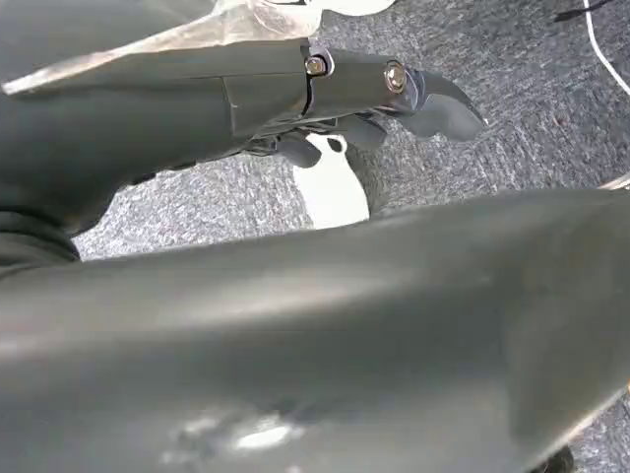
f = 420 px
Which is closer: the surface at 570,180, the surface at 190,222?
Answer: the surface at 570,180
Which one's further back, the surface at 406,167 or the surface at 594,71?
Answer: the surface at 406,167
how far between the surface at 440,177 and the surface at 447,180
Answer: 0.8 cm
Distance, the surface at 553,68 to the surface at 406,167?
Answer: 15.6 cm
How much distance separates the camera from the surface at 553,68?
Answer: 33.8 cm
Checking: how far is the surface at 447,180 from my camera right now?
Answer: 38.8 cm
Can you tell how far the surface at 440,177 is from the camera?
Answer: 39.3 cm
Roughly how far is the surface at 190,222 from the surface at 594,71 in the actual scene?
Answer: 52.0 cm
